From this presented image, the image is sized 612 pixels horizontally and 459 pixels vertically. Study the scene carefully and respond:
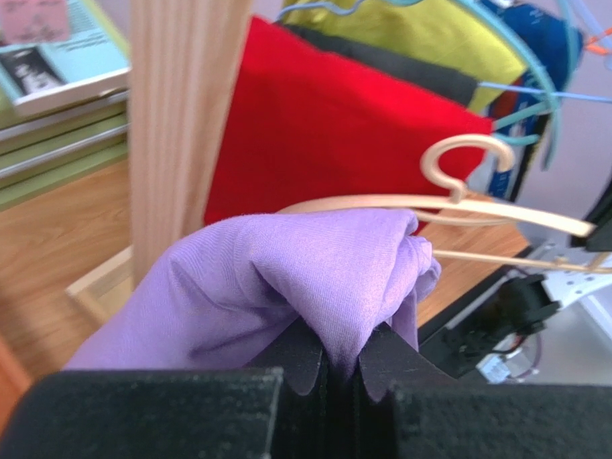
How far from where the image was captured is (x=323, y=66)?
338mm

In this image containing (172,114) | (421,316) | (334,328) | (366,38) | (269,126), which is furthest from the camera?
(421,316)

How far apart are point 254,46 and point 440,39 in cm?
23.4

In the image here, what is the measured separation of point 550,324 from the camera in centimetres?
81.2

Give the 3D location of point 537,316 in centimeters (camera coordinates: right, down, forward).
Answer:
(34.6, 13.0, 61.6)

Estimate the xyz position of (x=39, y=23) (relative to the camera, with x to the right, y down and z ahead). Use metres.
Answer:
(-0.278, -0.217, 0.482)

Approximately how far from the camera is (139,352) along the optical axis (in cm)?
13.1

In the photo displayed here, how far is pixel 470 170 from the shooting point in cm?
35.0

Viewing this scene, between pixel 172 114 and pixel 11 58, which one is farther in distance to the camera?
pixel 11 58

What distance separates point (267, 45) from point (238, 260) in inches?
10.18

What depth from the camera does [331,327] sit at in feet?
0.31

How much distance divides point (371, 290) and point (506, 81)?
0.47 m

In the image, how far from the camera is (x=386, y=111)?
13.34 inches

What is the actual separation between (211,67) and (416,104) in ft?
0.70

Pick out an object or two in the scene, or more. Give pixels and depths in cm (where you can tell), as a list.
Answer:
- hanger (474, 204)
- cloth (314, 260): 10.8 cm

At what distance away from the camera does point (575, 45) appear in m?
0.49

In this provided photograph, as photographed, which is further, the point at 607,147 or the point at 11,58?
the point at 607,147

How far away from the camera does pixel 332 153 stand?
37.4 cm
